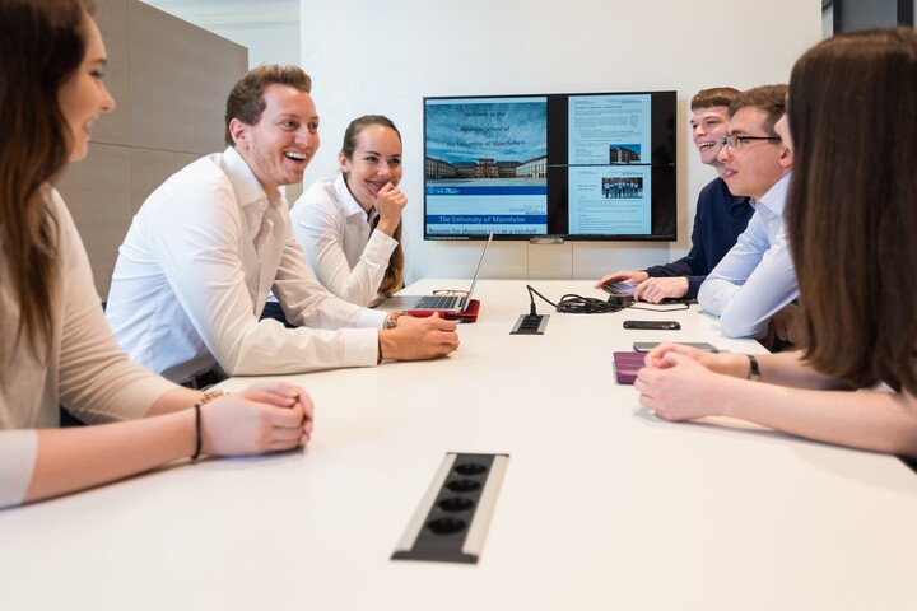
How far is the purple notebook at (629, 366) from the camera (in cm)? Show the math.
Endpoints: (612, 364), (644, 364)
Actual size ≈ 6.7 cm
Size in pixels = 644 − 612 = 32 px
Focal length ≈ 850 px
Depth = focal length × actual size / size in pixels = 850 × 6.7 / 32 = 178.0 cm
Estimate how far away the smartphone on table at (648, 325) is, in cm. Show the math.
Endpoints: (622, 325), (680, 325)
Actual size ≈ 17.6 cm
Size in pixels = 680 − 622 = 58 px
Depth = focal length × actual size / size in pixels = 850 × 17.6 / 58 = 257.9 cm
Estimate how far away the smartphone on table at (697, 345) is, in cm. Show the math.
Endpoints: (632, 347), (716, 347)
Actual size ≈ 20.5 cm
Size in pixels = 716 − 632 = 84 px
Depth = focal length × actual size / size in pixels = 850 × 20.5 / 84 = 207.4 cm
